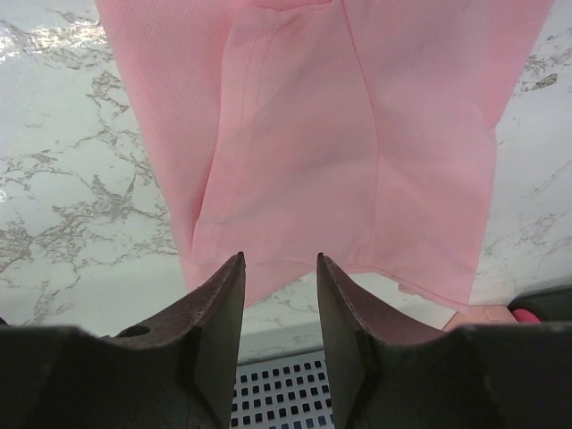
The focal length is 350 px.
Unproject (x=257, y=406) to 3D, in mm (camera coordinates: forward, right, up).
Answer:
(309, -24, -170)

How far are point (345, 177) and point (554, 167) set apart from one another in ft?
0.542

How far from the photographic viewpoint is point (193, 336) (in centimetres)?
6.9

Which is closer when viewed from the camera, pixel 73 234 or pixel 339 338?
pixel 339 338

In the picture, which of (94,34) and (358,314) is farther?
(94,34)

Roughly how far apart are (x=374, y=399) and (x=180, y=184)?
164 millimetres

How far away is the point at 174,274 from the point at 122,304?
52 millimetres

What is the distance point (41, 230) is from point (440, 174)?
0.255 meters

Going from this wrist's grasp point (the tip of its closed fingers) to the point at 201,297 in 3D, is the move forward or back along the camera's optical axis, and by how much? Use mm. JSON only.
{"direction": "back", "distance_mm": 52}

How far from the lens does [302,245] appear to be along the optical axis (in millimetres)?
248

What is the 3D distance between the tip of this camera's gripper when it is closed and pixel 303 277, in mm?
143

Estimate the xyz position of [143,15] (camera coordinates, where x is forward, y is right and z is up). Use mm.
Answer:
(151, -61, 87)

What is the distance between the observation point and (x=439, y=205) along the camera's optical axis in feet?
0.805

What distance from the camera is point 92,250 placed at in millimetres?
230

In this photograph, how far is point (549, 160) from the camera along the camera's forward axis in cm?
25.0

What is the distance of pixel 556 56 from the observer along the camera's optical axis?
198 millimetres

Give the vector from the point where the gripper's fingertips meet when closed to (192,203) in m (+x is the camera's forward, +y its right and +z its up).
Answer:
(0.060, -0.053, 0.028)

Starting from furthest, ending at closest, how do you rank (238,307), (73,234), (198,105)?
(73,234) → (198,105) → (238,307)

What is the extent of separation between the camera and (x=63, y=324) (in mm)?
272

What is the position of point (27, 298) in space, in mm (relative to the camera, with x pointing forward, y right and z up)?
(249, -185, -60)

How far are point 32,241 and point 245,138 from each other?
151 millimetres

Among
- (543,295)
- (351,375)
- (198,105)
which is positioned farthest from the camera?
(543,295)

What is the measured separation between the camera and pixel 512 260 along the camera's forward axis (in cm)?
32.7

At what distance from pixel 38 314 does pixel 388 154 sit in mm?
278

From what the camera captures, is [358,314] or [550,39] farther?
[550,39]

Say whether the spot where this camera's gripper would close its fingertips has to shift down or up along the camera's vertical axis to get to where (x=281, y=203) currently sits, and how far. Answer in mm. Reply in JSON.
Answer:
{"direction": "up", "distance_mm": 28}

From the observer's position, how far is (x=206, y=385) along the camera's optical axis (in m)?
0.074
